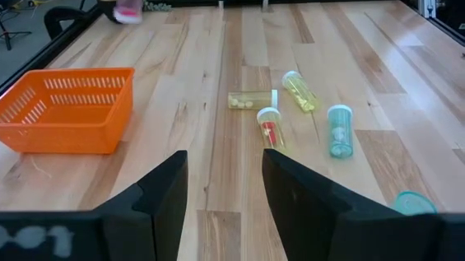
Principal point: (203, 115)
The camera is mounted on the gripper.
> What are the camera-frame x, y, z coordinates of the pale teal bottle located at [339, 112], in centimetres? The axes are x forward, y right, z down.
(30.4, 15.5, -0.4)
